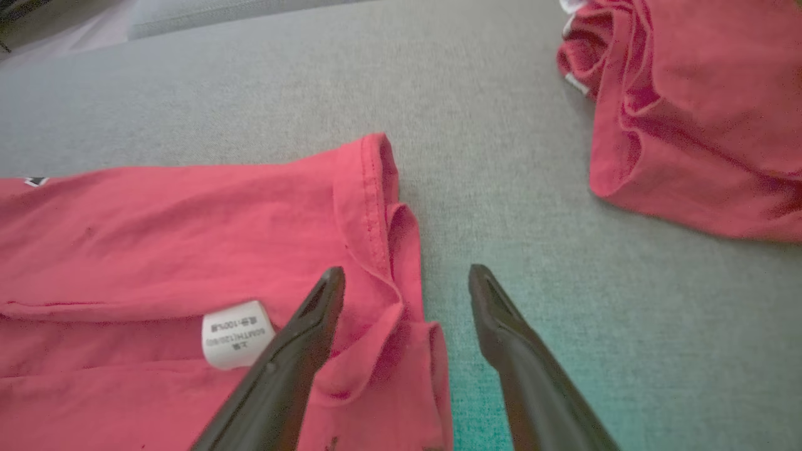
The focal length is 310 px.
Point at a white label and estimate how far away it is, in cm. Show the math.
Position in the image: (238, 334)
Endpoints: (202, 347), (272, 326)
Span in pixels = sqrt((272 - 202)**2 + (347 - 326)**2) = 73 px
Actual span ~ 2.5 cm
Depth = focal length * actual span / span in pixels = 310 * 2.5 / 73 = 10.6 cm
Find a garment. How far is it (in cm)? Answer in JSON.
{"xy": [143, 246], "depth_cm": 13.5}
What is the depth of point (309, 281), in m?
0.122
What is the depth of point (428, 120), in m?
0.181
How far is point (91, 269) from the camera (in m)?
0.136
